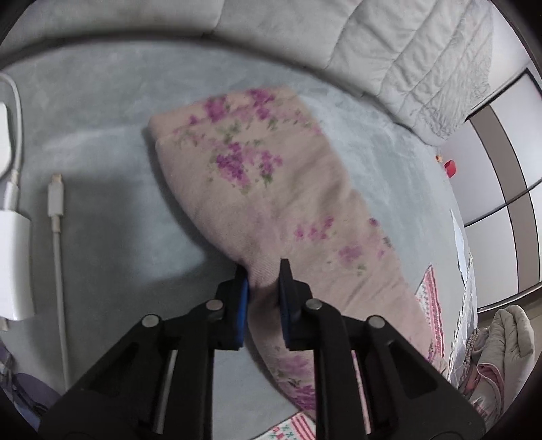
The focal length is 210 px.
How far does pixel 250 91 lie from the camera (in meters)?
0.156

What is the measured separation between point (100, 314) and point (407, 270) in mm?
332

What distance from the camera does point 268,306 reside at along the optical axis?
104 mm

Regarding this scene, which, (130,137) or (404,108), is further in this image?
(404,108)

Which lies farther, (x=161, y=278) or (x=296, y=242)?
(x=296, y=242)

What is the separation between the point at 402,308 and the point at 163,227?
0.784 ft

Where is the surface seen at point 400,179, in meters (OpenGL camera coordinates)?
(0.254, 0.063, -0.322)

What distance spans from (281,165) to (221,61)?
101 millimetres

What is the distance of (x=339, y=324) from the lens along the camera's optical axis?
6.5cm

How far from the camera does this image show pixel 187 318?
0.221 feet

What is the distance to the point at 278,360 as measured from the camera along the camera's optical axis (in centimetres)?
10.4

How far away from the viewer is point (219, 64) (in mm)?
133

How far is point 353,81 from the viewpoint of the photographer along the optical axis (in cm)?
22.7

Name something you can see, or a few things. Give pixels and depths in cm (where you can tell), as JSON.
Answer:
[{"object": "grey bed cover", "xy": [102, 203], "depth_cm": 8.9}, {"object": "white cable", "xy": [56, 216]}, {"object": "grey quilted headboard", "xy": [407, 50]}, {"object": "white charger", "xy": [14, 264]}]

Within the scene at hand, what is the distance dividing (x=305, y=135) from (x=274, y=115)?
3.3cm

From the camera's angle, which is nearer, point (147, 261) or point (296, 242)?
point (147, 261)

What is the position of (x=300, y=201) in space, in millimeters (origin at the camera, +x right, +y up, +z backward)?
(27, 8, -149)

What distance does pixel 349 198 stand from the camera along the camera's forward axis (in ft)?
0.562
